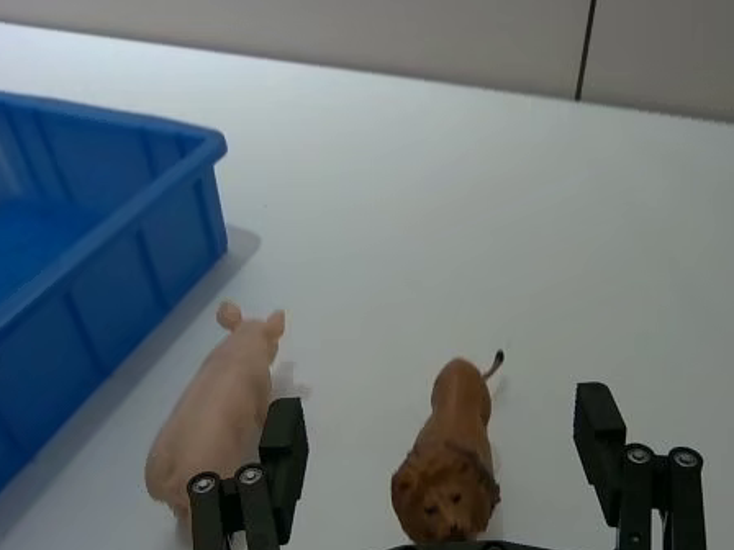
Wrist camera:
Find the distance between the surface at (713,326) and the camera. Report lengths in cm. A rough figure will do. 32 centimetres
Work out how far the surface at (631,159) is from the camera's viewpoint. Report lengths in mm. 442 millimetres
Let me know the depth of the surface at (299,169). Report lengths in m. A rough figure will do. 0.45 metres
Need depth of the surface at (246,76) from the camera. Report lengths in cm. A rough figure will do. 57 centimetres
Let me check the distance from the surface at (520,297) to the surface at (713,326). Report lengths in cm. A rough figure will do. 10 centimetres
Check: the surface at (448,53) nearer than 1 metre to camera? yep
